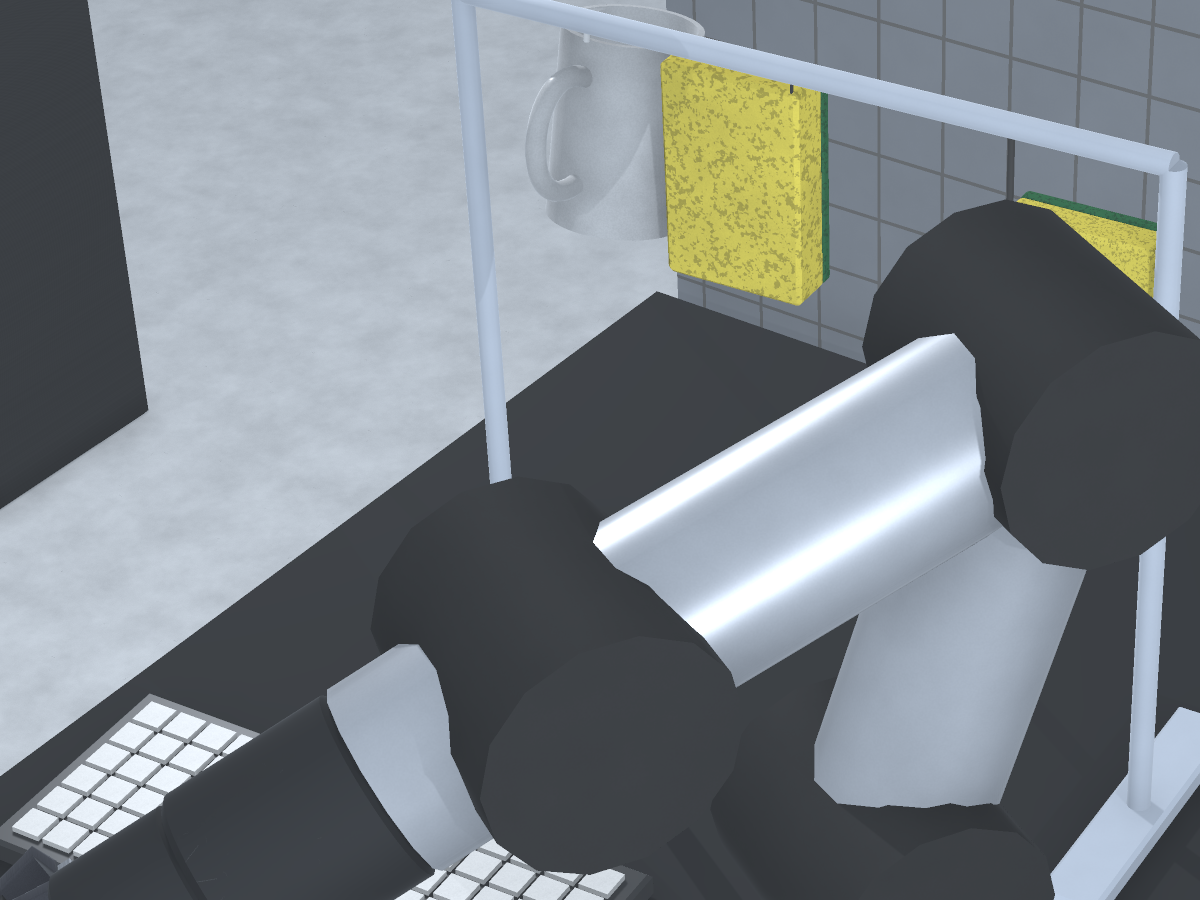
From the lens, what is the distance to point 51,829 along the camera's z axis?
160.8 cm

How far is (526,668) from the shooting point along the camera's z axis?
1.083 metres

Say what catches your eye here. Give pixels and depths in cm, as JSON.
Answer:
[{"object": "sponge", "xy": [745, 180], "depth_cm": 152.5}]

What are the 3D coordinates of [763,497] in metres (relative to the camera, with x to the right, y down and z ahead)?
(0.056, 0.016, 1.139)

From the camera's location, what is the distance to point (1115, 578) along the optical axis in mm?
1760

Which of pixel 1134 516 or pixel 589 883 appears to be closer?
pixel 1134 516

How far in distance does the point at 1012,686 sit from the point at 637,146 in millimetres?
424

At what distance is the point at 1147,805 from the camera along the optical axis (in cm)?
158.3

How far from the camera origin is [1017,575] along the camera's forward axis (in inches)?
47.14

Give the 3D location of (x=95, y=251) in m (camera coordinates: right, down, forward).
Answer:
(-0.523, -0.206, 3.420)

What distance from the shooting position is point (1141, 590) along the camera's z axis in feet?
4.964

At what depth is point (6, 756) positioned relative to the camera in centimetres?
308.8

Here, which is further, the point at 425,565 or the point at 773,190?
the point at 773,190

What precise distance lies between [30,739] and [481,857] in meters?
1.612

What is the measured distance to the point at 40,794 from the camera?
1630 millimetres

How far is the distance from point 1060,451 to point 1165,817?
0.478 meters

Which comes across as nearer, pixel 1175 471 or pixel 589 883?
pixel 1175 471

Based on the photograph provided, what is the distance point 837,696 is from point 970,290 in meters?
0.175
